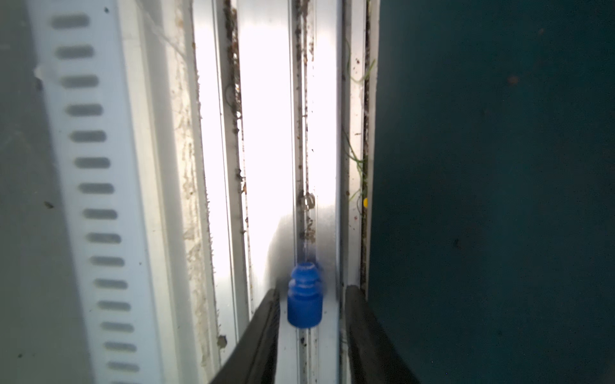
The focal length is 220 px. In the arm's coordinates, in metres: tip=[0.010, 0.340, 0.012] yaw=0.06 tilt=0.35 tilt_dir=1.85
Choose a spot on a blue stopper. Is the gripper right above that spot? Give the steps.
Blue stopper: at (304, 285)
Spot straight below the gripper: (308, 302)
Error right in the picture: about -0.001 m
Error up in the picture: about 0.012 m
Picture right, in the arm's axes = (cos(yaw), sin(yaw)) = (cos(0.06), sin(0.06)) = (0.998, 0.060)
Picture up, in the arm's axes = (-sin(yaw), cos(yaw)) = (-0.060, 0.998)
Move = error right * picture right + error up * picture up = -0.001 * (0.998, 0.060) + 0.012 * (-0.060, 0.998) = (-0.002, 0.012) m
Target = tip + move = (0.010, 0.340) + (-0.002, 0.012) = (0.008, 0.352) m
Distance to move = sqrt((-0.002)^2 + 0.012^2) = 0.012 m
Lined up (within 0.02 m)? 0.012 < 0.02, so yes
